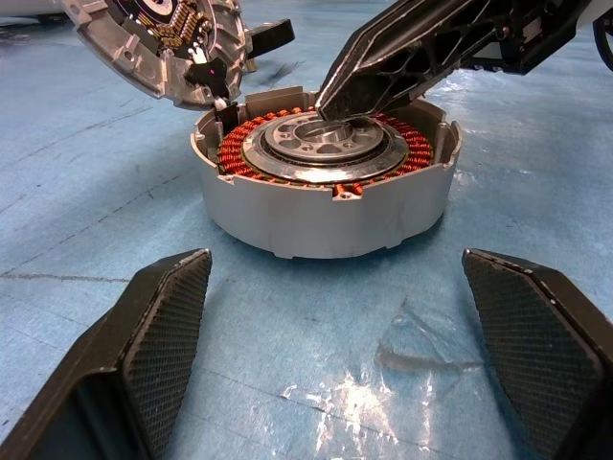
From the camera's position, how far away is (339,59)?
127 mm

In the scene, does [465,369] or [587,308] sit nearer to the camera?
[587,308]

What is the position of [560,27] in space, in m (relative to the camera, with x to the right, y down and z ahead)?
(0.085, -0.068, 0.122)

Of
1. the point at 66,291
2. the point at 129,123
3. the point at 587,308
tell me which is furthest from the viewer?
the point at 129,123

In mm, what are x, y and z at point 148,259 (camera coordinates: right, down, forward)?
(-55, 10, 128)

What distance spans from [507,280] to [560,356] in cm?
2.1

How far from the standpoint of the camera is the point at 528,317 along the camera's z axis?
0.073 m

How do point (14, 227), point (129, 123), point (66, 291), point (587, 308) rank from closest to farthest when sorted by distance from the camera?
point (587, 308)
point (66, 291)
point (14, 227)
point (129, 123)

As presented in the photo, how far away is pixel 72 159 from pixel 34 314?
0.346ft

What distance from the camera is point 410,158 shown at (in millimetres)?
124

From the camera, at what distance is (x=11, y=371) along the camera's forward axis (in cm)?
9.6

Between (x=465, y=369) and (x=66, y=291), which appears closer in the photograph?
(x=465, y=369)

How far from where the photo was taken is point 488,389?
9.1 centimetres

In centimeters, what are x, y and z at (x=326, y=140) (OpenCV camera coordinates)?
(0.7, -3.2, 13.2)

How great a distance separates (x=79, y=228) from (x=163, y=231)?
0.034 m

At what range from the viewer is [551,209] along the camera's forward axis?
0.149 m

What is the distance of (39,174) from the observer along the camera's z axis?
175 mm

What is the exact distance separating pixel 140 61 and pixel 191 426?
0.113 meters

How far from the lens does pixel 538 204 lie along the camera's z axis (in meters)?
0.152

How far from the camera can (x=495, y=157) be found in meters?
0.184

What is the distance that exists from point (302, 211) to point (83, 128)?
18.2 centimetres

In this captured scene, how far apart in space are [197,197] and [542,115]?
21.1 centimetres

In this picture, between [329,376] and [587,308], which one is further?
[329,376]
